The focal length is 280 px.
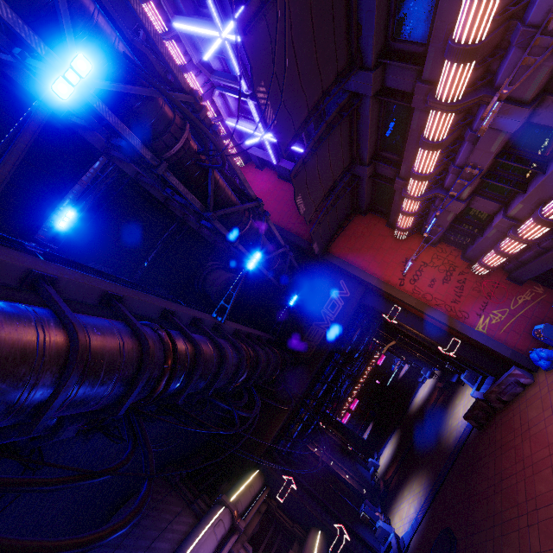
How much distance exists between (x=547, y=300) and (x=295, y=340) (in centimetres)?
1422

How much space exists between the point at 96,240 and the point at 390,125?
13.9 m

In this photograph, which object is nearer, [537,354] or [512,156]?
[512,156]

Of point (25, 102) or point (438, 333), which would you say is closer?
point (25, 102)

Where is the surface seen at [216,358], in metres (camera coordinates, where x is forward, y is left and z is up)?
(8.51, 1.85, -2.51)

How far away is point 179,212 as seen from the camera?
14.5m

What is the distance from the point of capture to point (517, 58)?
23.6 feet

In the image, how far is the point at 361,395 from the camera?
204 feet

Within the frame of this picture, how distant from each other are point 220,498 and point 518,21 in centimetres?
2014

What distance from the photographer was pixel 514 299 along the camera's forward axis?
15.0m

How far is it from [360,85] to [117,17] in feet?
25.7

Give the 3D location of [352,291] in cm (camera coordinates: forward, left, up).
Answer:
(1931, -528, -106)

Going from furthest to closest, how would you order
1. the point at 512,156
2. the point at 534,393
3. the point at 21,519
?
the point at 534,393 > the point at 512,156 > the point at 21,519

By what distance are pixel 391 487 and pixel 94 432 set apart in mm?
24845

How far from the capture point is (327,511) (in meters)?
17.9

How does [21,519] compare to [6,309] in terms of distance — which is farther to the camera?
[21,519]

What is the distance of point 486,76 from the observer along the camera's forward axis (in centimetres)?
800

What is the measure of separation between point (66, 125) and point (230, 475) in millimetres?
19997

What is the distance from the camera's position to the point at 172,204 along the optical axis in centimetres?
1330

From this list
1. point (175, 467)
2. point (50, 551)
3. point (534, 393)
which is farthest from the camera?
point (175, 467)

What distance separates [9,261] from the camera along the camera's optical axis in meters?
4.28

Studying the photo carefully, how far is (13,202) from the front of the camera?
9328mm

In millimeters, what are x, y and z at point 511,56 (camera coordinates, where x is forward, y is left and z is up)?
(7250, -6151, 5766)
